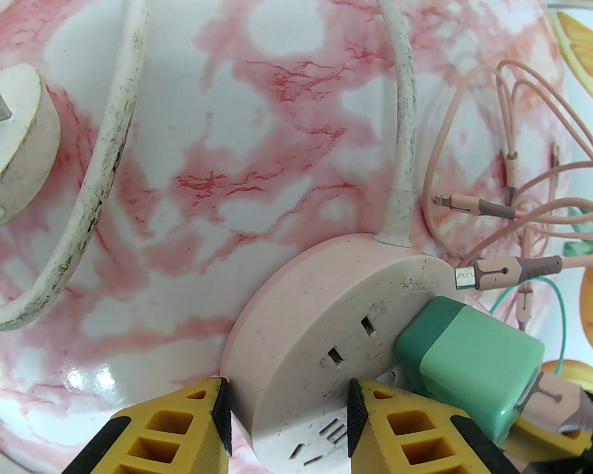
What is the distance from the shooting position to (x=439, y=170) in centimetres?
12.8

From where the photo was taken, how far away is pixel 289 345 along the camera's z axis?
2.92 inches

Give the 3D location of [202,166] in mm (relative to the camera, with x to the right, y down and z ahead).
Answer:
(-23, -19, 82)

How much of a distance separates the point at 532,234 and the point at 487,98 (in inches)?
6.06

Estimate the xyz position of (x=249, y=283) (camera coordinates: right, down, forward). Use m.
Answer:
(-0.012, 0.014, 0.097)

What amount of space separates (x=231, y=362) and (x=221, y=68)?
86 mm

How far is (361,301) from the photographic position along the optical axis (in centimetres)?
8.0

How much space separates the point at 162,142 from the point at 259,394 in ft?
0.231

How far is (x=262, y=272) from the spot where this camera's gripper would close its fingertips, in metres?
0.035

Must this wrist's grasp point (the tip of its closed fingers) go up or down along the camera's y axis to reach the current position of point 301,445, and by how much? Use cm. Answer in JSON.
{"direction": "down", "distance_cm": 2.3}

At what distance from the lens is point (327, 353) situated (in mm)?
79

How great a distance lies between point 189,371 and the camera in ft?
0.307

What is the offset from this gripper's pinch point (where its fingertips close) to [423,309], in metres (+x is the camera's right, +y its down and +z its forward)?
(0.050, -0.022, 0.002)

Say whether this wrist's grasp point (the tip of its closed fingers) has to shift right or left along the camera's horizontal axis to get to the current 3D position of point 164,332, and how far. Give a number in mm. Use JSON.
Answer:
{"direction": "left", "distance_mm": 32}

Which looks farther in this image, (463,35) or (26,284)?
(463,35)

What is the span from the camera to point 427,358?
7.9 cm

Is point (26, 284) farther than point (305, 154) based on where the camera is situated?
No

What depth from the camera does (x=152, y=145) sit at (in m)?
0.074

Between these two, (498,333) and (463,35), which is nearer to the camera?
(498,333)

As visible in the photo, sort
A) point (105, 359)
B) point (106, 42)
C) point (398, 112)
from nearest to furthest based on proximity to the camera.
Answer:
point (106, 42), point (105, 359), point (398, 112)

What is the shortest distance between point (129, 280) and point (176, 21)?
0.075m

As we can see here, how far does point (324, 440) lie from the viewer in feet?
0.296

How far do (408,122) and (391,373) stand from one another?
3.52 inches

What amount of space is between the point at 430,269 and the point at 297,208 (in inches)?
1.83

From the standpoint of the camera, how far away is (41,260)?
0.065m

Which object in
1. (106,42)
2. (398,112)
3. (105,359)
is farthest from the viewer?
(398,112)

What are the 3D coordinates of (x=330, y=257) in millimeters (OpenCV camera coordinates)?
(12, 6, 91)
